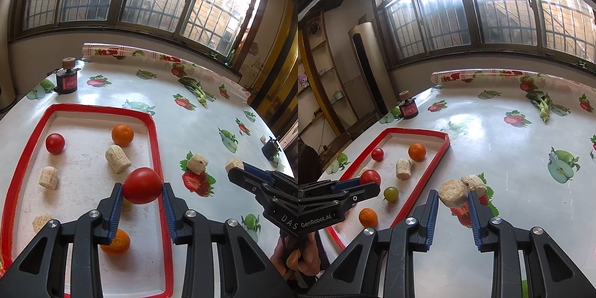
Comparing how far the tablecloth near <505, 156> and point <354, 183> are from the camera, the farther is the tablecloth near <505, 156>.
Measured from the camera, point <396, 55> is 1.747 metres away.
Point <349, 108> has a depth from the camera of 1.650 metres.
